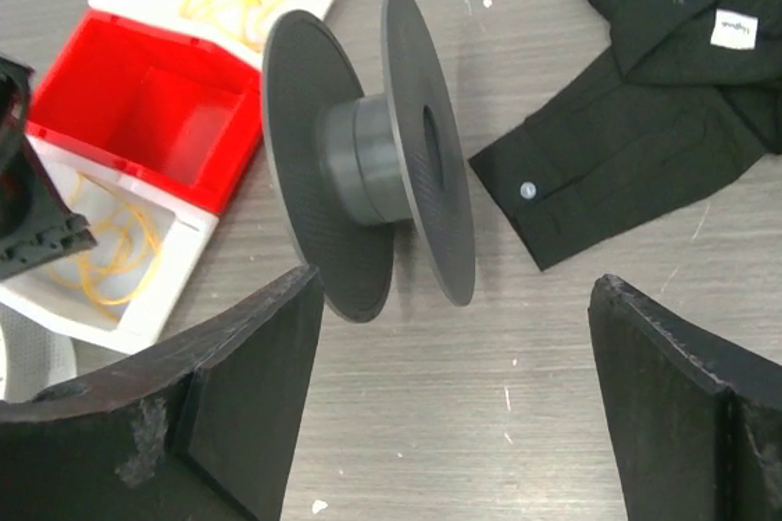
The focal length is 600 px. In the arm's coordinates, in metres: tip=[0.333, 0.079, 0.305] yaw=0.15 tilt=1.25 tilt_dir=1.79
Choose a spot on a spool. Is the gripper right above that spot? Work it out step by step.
Spool: pixel (363, 150)
Where the gripper would land: (546, 389)
Offset right in the picture ≈ -0.082 m
Offset up in the picture ≈ 0.114 m
Picture right, in the arm's axes = (cos(yaw), sin(yaw)) = (cos(0.15), sin(0.15)) = (0.989, 0.149)
Picture up, in the arm's axes = (-sin(yaw), cos(yaw)) = (-0.149, 0.989)
Move = offset right × picture right + offset up × picture up = -0.082 × (0.989, 0.149) + 0.114 × (-0.149, 0.989) = (-0.098, 0.101) m
Target = tip + move = (0.333, 0.079) + (-0.098, 0.101) = (0.235, 0.180) m
Distance to move = √((-0.098)² + 0.101²) = 0.141 m
Lined up (within 0.02 m)? 0.141 ≥ 0.02, so no
